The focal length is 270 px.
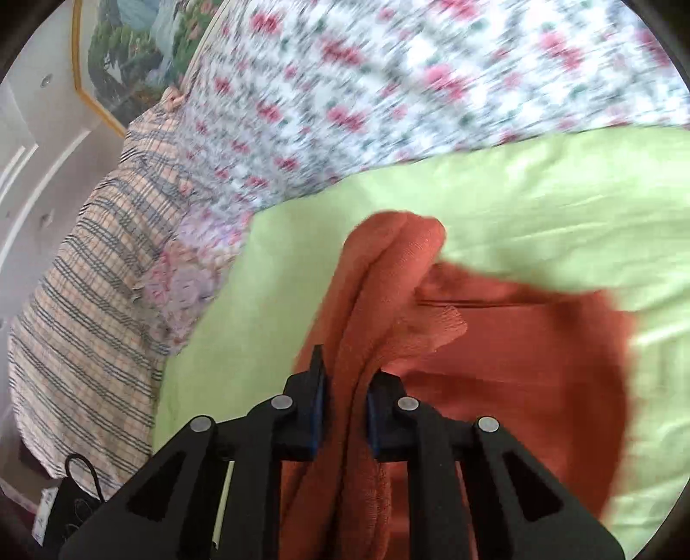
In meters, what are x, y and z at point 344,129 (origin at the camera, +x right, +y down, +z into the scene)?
(0.003, -0.222, 0.333)

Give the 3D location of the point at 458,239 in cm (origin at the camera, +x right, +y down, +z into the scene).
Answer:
(11.7, -4.5, 24.7)

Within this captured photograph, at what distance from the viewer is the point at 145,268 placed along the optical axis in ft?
2.046

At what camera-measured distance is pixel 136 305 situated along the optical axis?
601mm

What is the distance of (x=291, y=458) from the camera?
6.6 centimetres

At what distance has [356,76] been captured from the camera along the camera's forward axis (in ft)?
0.822

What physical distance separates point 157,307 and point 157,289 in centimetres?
5.8

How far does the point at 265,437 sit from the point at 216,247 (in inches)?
27.19

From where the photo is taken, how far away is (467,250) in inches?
9.31

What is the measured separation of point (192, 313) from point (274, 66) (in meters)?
0.643

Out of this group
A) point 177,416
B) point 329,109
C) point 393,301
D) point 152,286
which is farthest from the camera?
point 152,286

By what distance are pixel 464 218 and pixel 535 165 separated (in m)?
0.101

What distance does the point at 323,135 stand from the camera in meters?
0.356

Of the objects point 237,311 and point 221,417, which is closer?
point 221,417

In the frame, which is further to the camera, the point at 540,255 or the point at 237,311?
the point at 237,311

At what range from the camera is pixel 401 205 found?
0.312 m

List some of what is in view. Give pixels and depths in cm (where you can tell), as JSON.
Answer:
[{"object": "orange garment", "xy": [517, 366]}, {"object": "green sheet", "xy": [538, 194], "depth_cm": 19.2}, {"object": "plaid cloth", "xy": [99, 280]}]

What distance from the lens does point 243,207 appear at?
67.7 centimetres
